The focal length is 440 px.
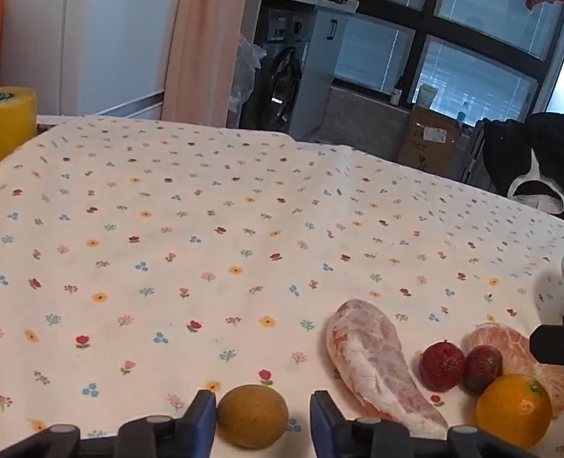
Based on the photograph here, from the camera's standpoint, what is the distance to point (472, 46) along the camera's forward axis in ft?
7.675

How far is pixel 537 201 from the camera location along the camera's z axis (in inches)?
42.35

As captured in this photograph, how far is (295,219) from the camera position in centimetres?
30.7

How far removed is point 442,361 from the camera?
20.1cm

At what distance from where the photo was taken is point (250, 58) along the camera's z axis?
1.375m

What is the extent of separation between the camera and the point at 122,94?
3.068ft

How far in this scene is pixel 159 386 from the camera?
0.170 m

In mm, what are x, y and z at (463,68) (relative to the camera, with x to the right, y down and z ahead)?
(1119, -1032, 2458)

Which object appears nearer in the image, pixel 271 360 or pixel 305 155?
pixel 271 360

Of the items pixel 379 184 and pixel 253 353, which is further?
pixel 379 184

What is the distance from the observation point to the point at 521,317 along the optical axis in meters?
0.279

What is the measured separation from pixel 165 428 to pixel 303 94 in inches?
89.98

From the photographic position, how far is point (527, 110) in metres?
2.371

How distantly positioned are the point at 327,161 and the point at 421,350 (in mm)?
224

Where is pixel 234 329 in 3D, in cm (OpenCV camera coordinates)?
(-2.3, 4.9, 21.0)

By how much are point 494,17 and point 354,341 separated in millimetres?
2753

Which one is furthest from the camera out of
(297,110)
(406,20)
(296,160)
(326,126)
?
(326,126)

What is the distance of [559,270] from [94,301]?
397mm

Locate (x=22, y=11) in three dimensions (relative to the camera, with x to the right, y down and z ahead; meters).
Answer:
(-0.524, -0.479, 0.719)

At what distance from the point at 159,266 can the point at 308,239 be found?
9.9 cm

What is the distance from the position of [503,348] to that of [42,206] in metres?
0.294

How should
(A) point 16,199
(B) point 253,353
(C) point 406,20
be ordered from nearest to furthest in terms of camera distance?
(B) point 253,353 < (A) point 16,199 < (C) point 406,20

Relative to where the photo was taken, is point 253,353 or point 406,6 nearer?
point 253,353
